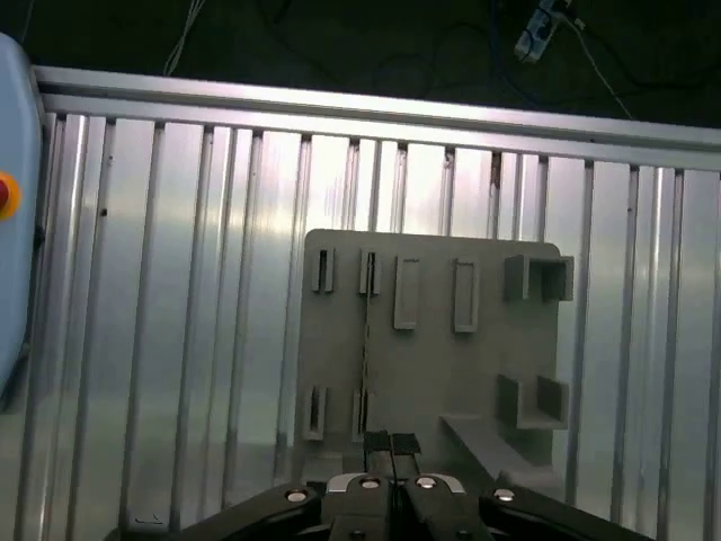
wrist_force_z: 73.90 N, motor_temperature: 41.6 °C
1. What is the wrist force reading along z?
The wrist force along z reads 73.90 N.
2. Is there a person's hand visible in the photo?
No, there isn't.
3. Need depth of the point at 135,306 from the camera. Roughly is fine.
14 inches
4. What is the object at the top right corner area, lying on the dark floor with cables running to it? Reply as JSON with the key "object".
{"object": "power strip"}
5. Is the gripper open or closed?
Nearly or fully closed.
